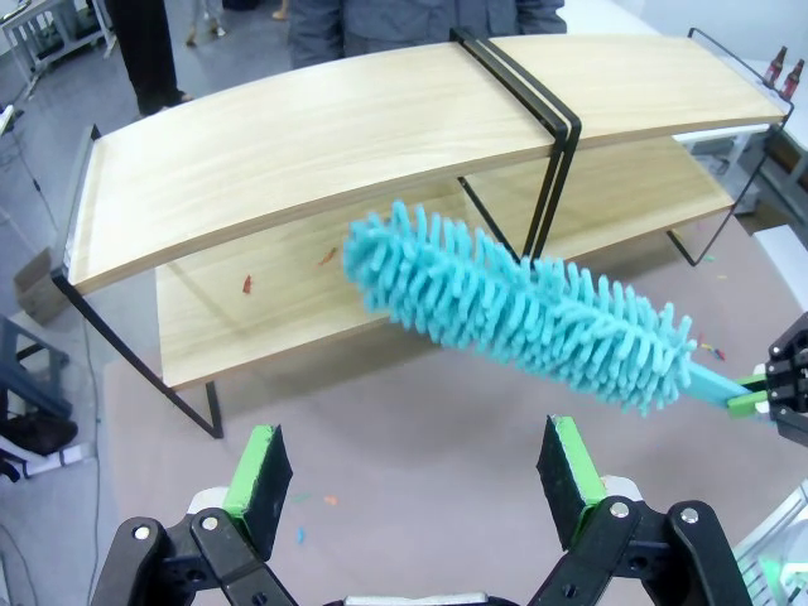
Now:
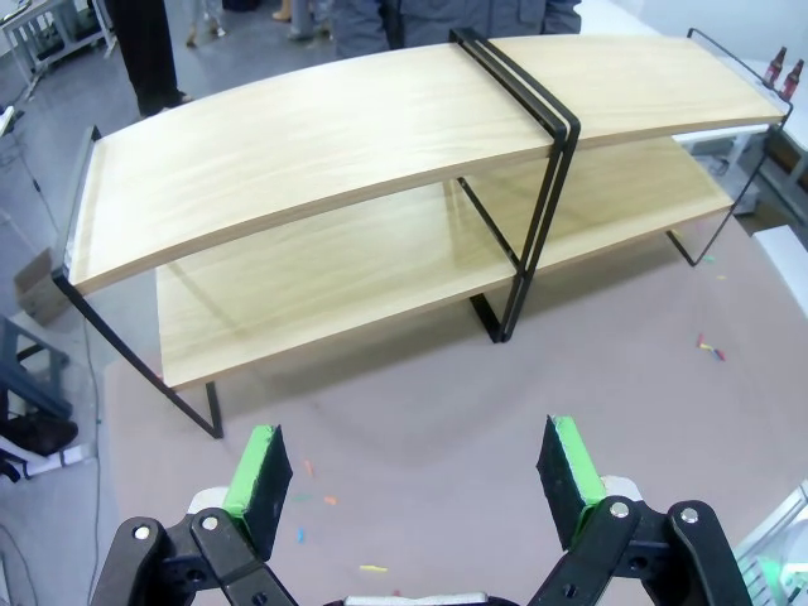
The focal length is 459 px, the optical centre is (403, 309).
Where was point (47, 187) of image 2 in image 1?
[46, 186]
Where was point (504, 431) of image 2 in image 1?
[504, 431]
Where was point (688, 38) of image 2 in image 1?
[689, 38]
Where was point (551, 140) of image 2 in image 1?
[552, 140]
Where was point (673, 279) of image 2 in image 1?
[674, 279]
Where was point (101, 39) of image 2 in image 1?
[101, 38]
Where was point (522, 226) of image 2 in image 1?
[522, 226]
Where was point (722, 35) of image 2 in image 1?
[723, 35]
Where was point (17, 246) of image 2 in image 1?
[16, 245]
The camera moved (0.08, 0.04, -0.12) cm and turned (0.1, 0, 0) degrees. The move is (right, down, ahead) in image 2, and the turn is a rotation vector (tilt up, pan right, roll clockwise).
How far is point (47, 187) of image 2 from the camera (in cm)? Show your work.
Same point in image 1: (46, 186)
Lens distortion: too large to triangulate
Estimated depth: about 189.7 cm
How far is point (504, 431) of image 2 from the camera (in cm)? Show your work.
Same point in image 1: (504, 431)
Lens distortion: small
With the camera's turn undone = (504, 431) rotated by (-0.1, 0, 0) degrees = (504, 432)
Shift in y = 432 - 431 = 1 px, too small to triangulate
Estimated depth: about 56.6 cm
